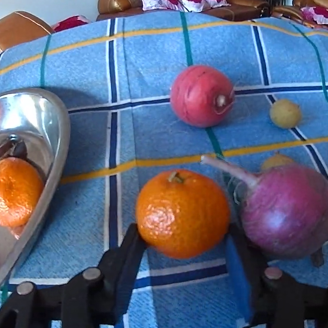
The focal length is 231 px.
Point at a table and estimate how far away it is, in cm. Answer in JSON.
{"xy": [265, 57], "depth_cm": 21.2}
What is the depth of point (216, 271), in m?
0.112
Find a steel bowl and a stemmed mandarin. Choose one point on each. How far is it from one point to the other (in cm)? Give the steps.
Steel bowl: at (54, 125), depth ≈ 15.4 cm
Stemmed mandarin: at (182, 214), depth ≈ 9.5 cm
Gap across the image ≈ 11.2 cm
Depth gap = 15.4 − 9.5 = 5.9 cm
Total distance = √(gap across the image² + depth gap²) = √(11.2² + 5.9²) = 12.7 cm
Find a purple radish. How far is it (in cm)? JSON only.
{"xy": [289, 212], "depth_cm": 8.6}
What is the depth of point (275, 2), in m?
2.689
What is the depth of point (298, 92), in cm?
22.0
